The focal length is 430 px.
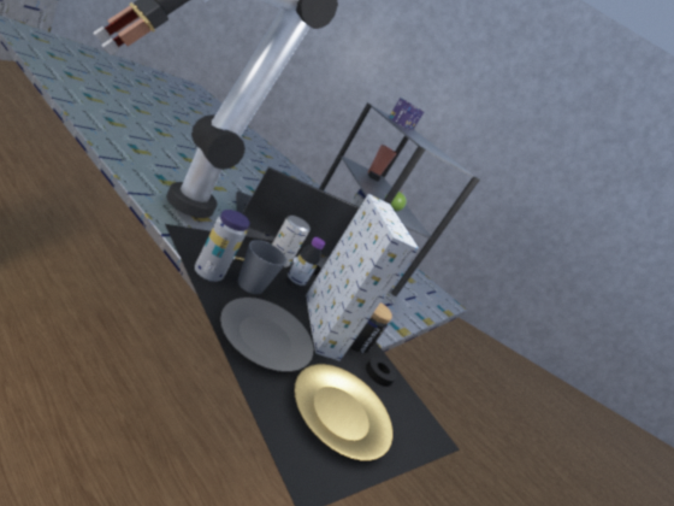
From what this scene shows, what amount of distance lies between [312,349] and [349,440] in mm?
189

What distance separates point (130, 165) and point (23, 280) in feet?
3.317

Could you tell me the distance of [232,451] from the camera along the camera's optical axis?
1.606m

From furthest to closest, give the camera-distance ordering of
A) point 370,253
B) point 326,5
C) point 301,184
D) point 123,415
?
point 123,415, point 301,184, point 326,5, point 370,253

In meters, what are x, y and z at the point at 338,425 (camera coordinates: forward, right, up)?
(0.736, 0.003, -0.293)

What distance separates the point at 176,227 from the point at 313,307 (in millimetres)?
373

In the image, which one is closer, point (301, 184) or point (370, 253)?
point (370, 253)

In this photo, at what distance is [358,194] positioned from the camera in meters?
1.610

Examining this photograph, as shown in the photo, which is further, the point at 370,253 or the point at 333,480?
the point at 370,253

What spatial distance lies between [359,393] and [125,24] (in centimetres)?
83.8

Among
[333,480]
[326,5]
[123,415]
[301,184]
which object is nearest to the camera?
[333,480]

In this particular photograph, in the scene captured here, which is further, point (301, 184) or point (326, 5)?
point (301, 184)

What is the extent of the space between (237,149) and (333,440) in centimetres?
69.4

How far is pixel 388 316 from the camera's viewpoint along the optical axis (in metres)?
0.935

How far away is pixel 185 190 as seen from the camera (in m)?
1.075

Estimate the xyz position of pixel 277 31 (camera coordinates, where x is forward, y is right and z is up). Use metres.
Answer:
(0.946, -0.134, 0.497)

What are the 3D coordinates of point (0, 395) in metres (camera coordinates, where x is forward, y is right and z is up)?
(1.338, -1.052, -0.446)

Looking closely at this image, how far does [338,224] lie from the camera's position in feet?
4.026

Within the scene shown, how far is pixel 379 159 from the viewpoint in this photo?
5.024ft

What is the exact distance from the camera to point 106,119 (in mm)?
1302

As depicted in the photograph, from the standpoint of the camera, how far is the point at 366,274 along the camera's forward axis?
805 millimetres

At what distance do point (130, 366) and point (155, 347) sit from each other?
0.505 feet

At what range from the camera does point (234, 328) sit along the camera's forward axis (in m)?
0.793
